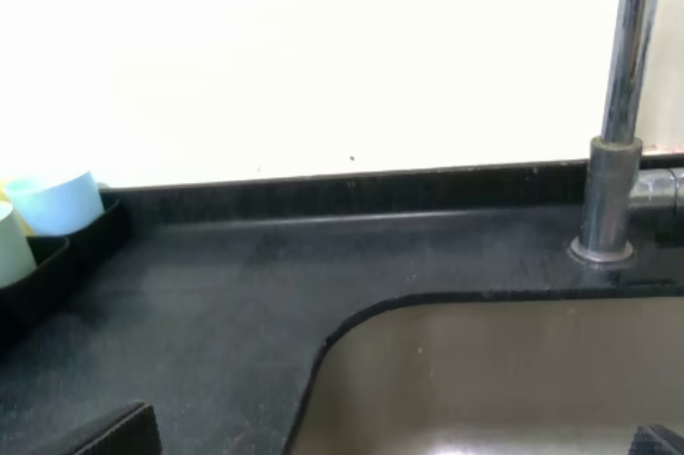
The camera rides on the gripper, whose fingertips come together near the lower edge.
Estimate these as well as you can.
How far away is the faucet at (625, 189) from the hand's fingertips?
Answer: I estimate 33.8 cm.
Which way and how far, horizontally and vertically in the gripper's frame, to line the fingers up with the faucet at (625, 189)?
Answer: Move 17.3 cm to the right and 4.4 cm down.
